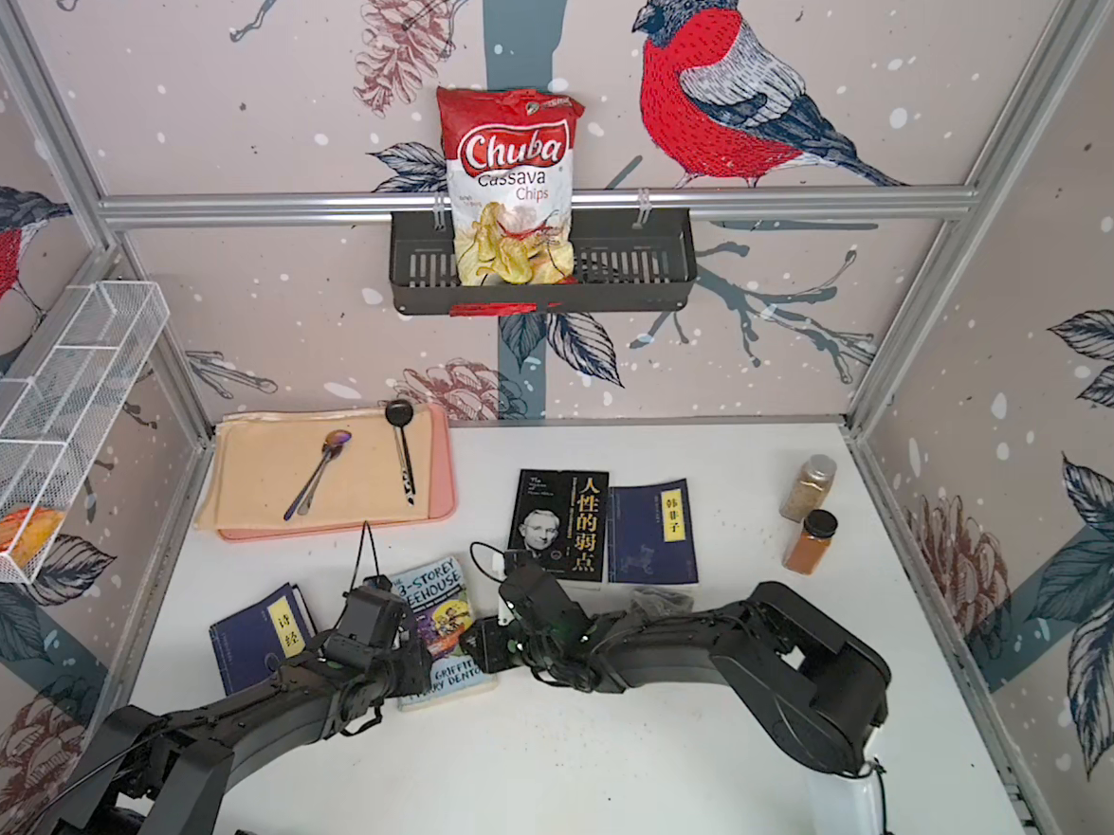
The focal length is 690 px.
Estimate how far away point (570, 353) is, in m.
1.200
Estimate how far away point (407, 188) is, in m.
0.972
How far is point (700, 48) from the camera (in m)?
0.839
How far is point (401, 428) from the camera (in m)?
1.226
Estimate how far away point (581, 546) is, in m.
1.043
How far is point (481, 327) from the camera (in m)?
1.153
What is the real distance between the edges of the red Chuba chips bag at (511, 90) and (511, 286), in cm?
22.8
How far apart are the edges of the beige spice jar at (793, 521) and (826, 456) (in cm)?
11.4
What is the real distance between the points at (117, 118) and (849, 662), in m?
1.027
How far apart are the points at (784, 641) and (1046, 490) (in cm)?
50.6
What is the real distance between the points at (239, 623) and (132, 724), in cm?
50.4
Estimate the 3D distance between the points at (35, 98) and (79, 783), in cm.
79.8
